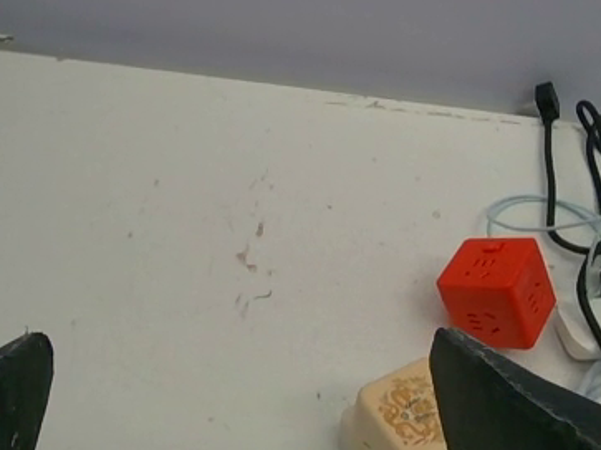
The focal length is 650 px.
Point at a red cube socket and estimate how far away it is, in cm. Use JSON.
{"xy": [494, 287], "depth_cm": 43.8}
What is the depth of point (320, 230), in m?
0.548
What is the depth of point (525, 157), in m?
0.640
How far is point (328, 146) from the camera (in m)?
0.616
